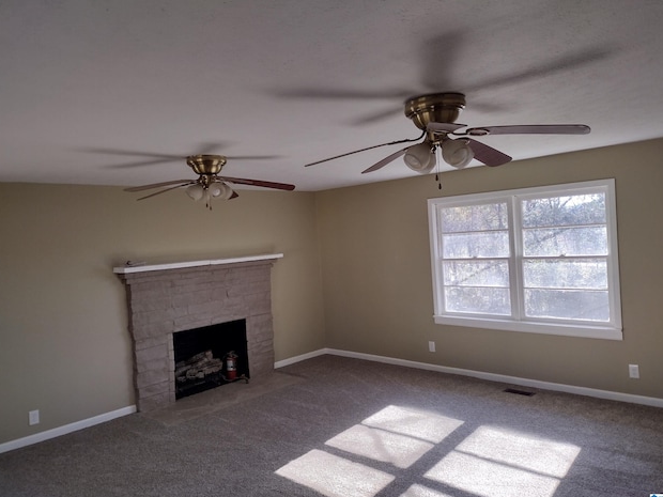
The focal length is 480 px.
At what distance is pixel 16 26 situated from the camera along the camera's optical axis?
137 cm

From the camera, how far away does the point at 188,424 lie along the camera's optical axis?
4.50 meters

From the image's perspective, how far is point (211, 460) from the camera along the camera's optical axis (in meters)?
3.73

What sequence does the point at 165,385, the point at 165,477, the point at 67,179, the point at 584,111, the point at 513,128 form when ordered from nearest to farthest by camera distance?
1. the point at 513,128
2. the point at 584,111
3. the point at 165,477
4. the point at 67,179
5. the point at 165,385

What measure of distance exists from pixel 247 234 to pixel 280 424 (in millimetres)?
2518

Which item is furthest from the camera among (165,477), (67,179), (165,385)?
(165,385)

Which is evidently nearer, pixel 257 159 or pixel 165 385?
pixel 257 159

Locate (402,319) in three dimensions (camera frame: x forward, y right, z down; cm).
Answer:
(602, 89, 88)

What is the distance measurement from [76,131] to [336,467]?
2.76 metres

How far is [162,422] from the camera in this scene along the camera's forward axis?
4.61m

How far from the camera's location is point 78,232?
15.3 feet

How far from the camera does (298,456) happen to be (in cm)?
370

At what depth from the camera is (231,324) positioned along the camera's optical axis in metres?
6.06

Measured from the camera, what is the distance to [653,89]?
8.09 ft

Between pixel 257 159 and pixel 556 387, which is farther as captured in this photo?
pixel 556 387

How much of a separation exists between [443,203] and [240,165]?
255cm

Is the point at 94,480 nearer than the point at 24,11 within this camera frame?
No

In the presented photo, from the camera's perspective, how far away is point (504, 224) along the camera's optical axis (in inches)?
202

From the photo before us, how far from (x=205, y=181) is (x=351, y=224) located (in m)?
3.06

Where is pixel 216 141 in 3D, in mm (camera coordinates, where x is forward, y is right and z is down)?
(3102, -736, -685)

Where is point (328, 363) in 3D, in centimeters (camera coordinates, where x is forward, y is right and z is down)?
(633, -3, 151)

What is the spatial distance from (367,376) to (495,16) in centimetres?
470

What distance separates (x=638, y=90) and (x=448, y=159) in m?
1.03
